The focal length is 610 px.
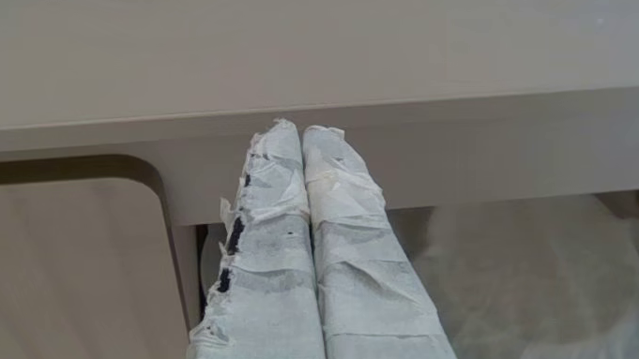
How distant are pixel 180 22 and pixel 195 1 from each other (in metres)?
0.020

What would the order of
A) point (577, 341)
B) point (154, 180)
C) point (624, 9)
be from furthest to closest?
point (577, 341) → point (624, 9) → point (154, 180)

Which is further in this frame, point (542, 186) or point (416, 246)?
point (416, 246)

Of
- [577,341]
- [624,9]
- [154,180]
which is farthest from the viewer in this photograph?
[577,341]

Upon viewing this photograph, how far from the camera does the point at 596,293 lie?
0.729 meters

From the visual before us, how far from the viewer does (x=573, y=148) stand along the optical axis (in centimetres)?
33.4

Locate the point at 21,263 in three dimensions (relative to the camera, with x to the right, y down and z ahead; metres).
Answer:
(-0.169, 0.048, 0.330)

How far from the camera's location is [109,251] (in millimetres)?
331

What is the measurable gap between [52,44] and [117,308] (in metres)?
0.173

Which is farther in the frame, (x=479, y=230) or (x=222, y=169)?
(x=479, y=230)

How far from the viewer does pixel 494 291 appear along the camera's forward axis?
0.727 meters

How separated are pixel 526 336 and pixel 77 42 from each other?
1.901ft

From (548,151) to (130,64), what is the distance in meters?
0.219

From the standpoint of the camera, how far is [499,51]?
0.319m

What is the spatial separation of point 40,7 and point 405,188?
22.4 cm

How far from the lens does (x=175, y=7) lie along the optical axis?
12.84 inches

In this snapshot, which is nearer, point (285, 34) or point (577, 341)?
point (285, 34)

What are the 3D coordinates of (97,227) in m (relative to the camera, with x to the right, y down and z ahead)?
(-0.118, 0.025, 0.313)

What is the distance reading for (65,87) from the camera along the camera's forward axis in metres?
0.282

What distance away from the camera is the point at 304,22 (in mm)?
324

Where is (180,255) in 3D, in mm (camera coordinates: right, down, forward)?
(-83, 45, 356)

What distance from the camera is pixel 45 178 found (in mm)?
280

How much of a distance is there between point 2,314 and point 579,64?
362mm
